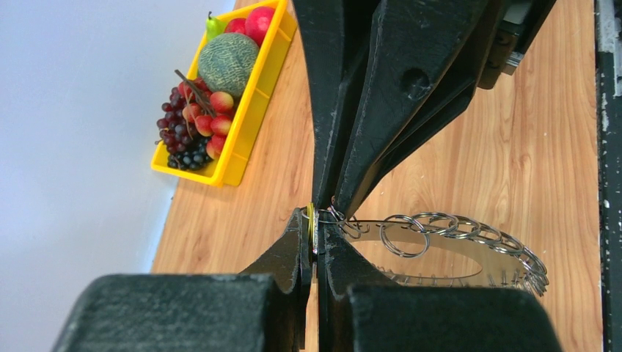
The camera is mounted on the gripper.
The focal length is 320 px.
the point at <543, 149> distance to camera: 0.32 m
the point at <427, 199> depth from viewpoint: 0.37 m
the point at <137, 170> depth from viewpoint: 0.67 m
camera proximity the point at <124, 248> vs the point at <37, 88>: The point at <37, 88>
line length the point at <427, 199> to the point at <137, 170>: 0.59 m
